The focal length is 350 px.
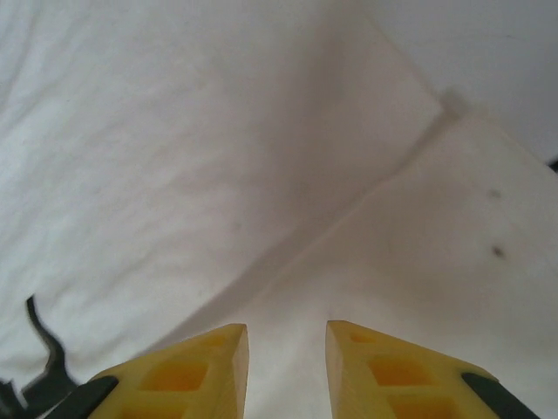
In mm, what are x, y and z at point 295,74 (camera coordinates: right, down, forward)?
(6, -50, 124)

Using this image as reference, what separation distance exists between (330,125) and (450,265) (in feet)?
0.196

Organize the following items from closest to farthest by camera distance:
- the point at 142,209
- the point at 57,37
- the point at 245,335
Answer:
the point at 245,335, the point at 142,209, the point at 57,37

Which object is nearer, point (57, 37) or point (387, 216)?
point (387, 216)

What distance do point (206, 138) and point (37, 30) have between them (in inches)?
4.79

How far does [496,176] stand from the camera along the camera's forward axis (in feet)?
0.330

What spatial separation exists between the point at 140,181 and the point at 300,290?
0.278ft

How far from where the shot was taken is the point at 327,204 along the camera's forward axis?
0.120m

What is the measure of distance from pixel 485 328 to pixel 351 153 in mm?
68

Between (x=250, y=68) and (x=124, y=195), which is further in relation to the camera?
(x=124, y=195)

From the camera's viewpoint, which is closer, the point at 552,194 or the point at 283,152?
the point at 552,194

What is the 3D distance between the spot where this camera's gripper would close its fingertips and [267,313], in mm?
36

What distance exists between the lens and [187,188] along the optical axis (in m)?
0.142

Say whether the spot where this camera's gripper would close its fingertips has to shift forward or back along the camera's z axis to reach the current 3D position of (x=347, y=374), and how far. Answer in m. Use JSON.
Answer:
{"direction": "back", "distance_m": 0.028}

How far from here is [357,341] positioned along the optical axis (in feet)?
0.258

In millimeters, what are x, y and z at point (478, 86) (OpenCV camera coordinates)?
(60, -38, 102)

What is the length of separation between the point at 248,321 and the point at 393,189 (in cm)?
7.2

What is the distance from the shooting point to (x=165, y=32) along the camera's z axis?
14.6cm

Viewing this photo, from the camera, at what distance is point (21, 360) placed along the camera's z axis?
18.2 centimetres

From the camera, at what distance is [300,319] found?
0.124 meters

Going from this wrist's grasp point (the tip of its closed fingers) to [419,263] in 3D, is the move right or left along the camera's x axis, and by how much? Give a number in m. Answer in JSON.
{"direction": "right", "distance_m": 0.043}

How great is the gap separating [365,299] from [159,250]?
0.087 metres

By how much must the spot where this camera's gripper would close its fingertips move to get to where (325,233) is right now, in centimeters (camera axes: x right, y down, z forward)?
(1.4, -2.7, 2.7)

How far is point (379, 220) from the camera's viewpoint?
0.113m

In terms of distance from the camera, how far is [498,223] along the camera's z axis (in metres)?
0.101

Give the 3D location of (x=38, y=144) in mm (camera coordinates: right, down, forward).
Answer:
(-124, -36, 177)

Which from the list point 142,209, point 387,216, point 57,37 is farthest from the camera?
point 57,37
